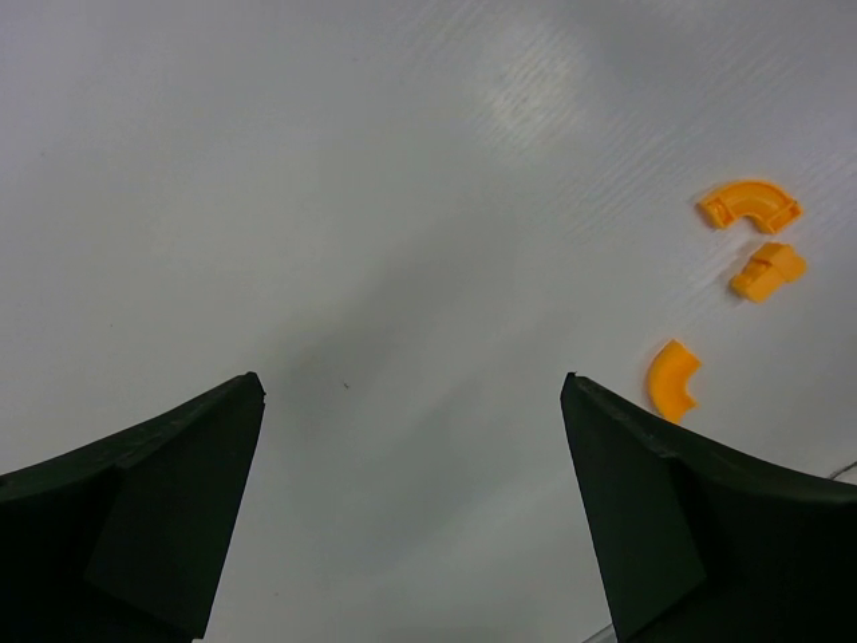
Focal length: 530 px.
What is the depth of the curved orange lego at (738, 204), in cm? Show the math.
True span ≈ 4.5 cm
Endpoints: (701, 201), (801, 210)
Span in pixels = √((801 − 701)² + (210 − 201)²) = 100 px
Depth = focal length × true span ÷ span in pixels = 530 × 4.5 ÷ 100 = 23.9 cm
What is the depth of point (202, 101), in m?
0.252
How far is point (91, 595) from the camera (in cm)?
7.6
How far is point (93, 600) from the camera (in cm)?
7.6
